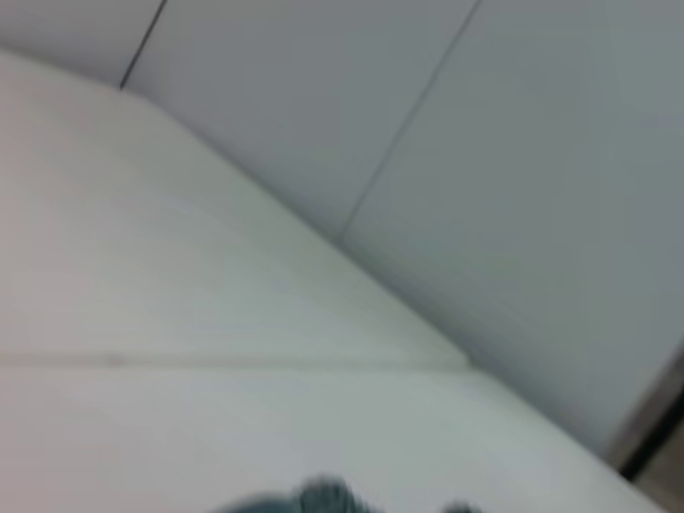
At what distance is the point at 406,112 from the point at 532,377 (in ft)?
1.08

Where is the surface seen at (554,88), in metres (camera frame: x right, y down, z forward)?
(0.221, -0.176, 0.973)

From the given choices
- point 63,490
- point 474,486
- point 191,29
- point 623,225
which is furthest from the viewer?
point 191,29

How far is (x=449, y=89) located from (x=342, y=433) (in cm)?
53.7

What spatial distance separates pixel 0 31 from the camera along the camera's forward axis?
3.510 feet

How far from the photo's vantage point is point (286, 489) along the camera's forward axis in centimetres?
50.6

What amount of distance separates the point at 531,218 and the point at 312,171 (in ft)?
0.93

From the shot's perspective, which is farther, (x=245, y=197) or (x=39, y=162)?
(x=245, y=197)

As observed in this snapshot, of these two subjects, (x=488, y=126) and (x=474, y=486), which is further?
(x=488, y=126)

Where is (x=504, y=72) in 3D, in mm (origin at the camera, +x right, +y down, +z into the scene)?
(175, -197, 1003)

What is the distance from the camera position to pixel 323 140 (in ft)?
3.67

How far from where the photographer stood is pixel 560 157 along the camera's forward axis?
96.7 cm

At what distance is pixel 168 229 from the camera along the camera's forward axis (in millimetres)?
797

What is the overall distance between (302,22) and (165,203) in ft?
1.24

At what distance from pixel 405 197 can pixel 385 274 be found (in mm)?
91

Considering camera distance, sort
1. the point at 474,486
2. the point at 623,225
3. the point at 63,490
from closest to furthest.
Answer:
the point at 63,490
the point at 474,486
the point at 623,225

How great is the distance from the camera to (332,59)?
3.664 ft

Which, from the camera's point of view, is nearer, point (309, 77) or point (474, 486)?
point (474, 486)

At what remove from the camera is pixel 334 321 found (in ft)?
2.66

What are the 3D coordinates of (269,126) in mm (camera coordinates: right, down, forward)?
(-89, -160, 1161)

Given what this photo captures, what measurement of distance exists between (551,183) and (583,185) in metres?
0.03

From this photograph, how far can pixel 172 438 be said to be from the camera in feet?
1.62

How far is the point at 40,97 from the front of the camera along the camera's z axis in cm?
96.6
